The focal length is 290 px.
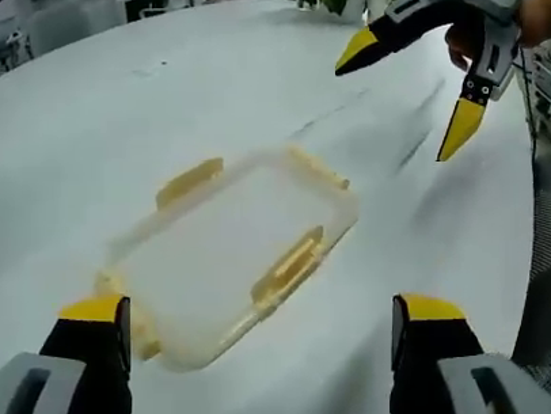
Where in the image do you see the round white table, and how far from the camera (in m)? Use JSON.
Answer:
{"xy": [52, 162], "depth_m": 0.254}

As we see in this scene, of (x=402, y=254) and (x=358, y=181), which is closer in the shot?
(x=402, y=254)

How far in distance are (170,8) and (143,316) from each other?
314.1 centimetres

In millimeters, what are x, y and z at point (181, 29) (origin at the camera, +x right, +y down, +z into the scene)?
(-261, -472, 641)

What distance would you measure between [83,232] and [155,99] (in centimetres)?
22.2

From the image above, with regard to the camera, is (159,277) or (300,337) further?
(159,277)

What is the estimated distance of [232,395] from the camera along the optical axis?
0.131 metres

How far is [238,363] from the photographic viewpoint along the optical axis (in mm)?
144

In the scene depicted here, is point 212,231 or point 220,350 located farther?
point 212,231

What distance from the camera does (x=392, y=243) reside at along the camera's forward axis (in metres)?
0.198

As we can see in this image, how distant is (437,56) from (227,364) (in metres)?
0.708

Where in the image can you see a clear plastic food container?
(234, 251)

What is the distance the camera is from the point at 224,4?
0.933 m

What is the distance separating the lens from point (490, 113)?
34.7 centimetres

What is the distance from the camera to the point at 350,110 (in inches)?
12.78

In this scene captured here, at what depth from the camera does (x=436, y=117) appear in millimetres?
324

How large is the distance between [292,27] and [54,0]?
2.130 meters

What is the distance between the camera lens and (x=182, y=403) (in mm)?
124

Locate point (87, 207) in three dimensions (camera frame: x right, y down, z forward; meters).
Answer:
(-0.164, 0.006, 0.214)
